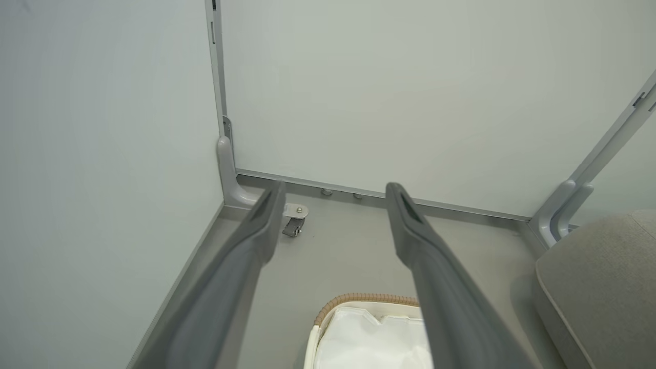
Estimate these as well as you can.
Prompt: What's the spatial distance between the surface at [347, 21] and the surface at [428, 279]? No need to be exact.
Response: 54 cm

Prompt: What's the spatial distance between the surface at [577, 113] and the surface at [105, 174]? No need to be exact.
Response: 91 cm

Prompt: What's the spatial distance between the surface at [347, 99] and the surface at [159, 20]? No need to be exact.
Response: 39 cm

